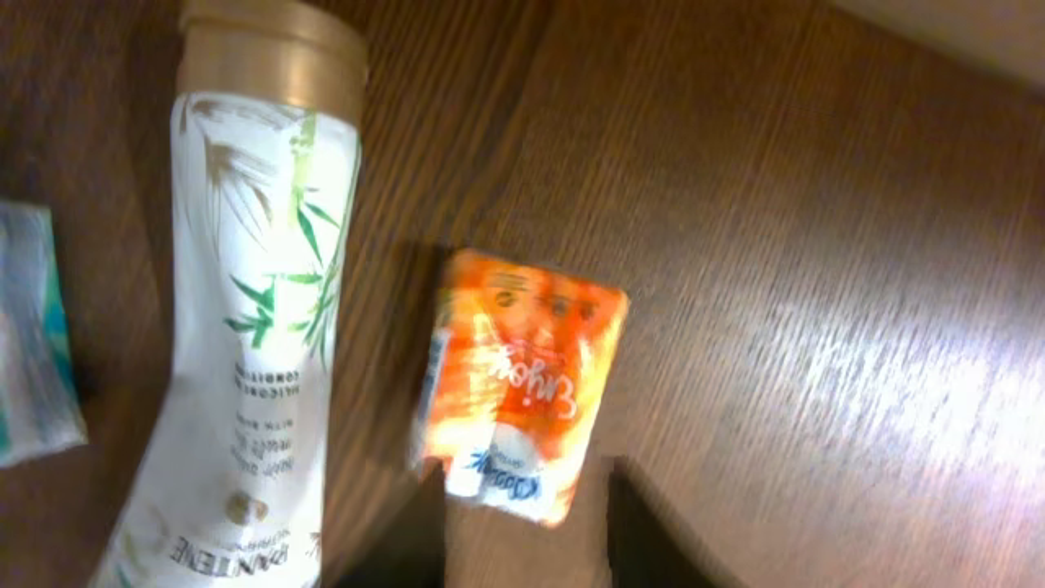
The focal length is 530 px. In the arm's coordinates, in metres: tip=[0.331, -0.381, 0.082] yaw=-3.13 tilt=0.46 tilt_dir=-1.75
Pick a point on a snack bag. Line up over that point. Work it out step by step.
Snack bag: pixel (528, 320)
Where the gripper would land: (498, 414)
Offset right in the image ≈ 0.008 m
Offset up in the image ≈ 0.027 m
Image right, in the arm's axes = (cos(yaw), sin(yaw)) = (cos(-3.13), sin(-3.13)) = (-1.000, -0.012)
Image up, in the arm's axes = (-sin(yaw), cos(yaw)) = (0.012, -1.000)
Move = offset right · image right + offset up · image up = 0.008 · (-1.000, -0.012) + 0.027 · (0.012, -1.000) = (-0.008, -0.027) m
New position = tip + move = (0.331, -0.381) + (-0.008, -0.027) = (0.323, -0.408) m
Length of the move = √((-0.008)² + (-0.027)²) = 0.028 m
Lined up before the move (within 0.02 m)? 0.028 ≥ 0.02, so no
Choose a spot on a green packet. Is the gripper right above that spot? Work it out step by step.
Green packet: pixel (41, 422)
Where the gripper would land: (498, 414)
Offset right in the image ≈ -0.137 m
Offset up in the image ≈ -0.004 m
Image right, in the arm's axes = (cos(yaw), sin(yaw)) = (cos(-3.13), sin(-3.13)) = (-1.000, -0.012)
Image up, in the arm's axes = (-sin(yaw), cos(yaw)) = (0.012, -1.000)
Move = offset right · image right + offset up · image up = -0.137 · (-1.000, -0.012) + (-0.004) · (0.012, -1.000) = (0.137, 0.006) m
New position = tip + move = (0.331, -0.381) + (0.137, 0.006) = (0.468, -0.375) m
Length of the move = √(0.137² + 0.006²) = 0.137 m
Lined up (within 0.02 m)? 0.137 ≥ 0.02, so no
